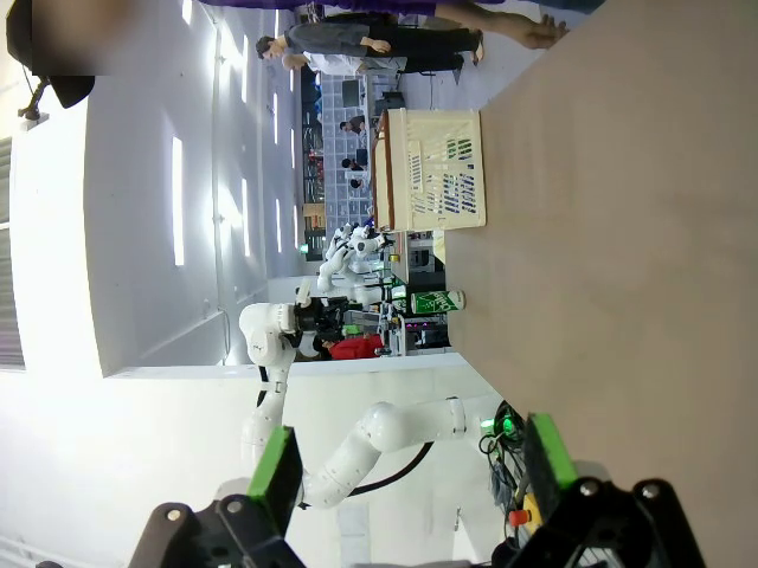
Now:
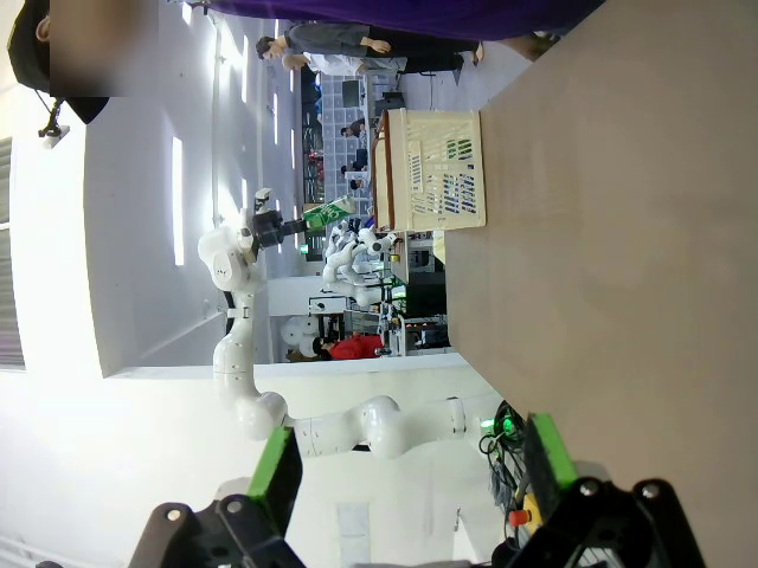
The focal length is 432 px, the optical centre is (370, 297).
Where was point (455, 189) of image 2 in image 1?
[455, 189]
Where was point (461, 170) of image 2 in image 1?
[461, 170]
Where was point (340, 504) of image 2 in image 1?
[340, 504]
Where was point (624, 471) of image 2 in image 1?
[624, 471]
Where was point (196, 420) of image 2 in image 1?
[195, 420]
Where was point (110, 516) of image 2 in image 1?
[110, 516]
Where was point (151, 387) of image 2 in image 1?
[150, 387]
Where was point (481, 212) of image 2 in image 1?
[481, 212]
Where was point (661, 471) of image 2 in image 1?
[661, 471]
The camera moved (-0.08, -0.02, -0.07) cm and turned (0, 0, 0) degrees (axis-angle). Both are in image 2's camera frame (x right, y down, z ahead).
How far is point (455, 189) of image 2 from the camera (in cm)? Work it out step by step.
Same point in image 1: (455, 189)
Lens distortion: small
Without the rotation = (455, 189) rotated by (0, 0, 0) degrees = (455, 189)
Shift in x = 455 - 455 = 0 px, too small to triangulate
Depth by eye: about 80.8 cm
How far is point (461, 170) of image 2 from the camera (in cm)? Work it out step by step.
Same point in image 1: (461, 170)
Lens distortion: small
Without the rotation = (461, 170) rotated by (0, 0, 0) degrees = (461, 170)
Shift in x = 461 - 461 = 0 px, too small to triangulate
Depth by eye: about 80.3 cm
